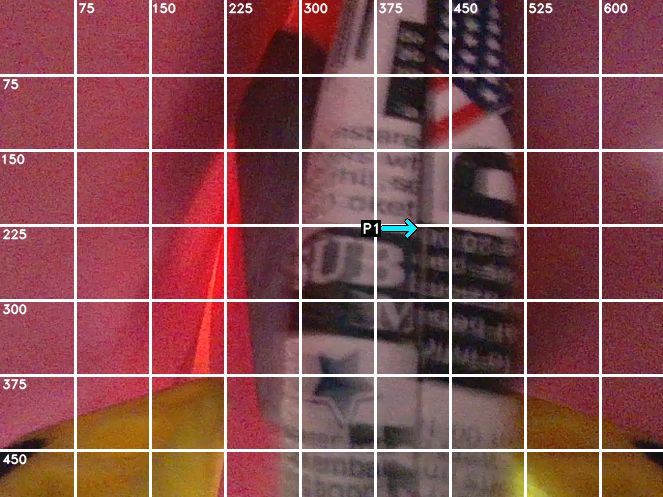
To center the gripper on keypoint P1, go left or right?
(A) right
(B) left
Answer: A
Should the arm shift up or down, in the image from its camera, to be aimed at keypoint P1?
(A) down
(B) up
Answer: B
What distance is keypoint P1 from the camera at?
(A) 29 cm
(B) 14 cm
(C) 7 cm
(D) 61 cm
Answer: C
